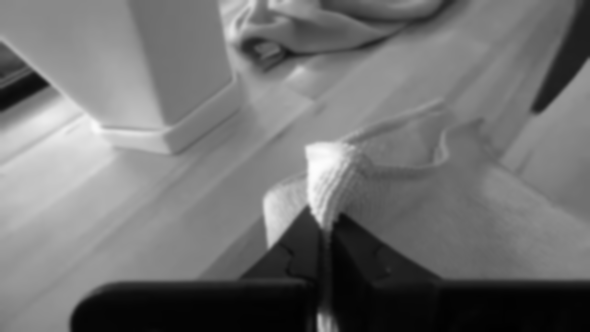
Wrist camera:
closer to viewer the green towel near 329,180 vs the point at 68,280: The green towel near 329,180.
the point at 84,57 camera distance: 17 centimetres.
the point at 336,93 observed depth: 25 centimetres.
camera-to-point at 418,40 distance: 27 centimetres.
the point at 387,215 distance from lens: 14 centimetres.
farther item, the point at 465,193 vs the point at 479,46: The point at 479,46.
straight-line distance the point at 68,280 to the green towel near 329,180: 19 centimetres.
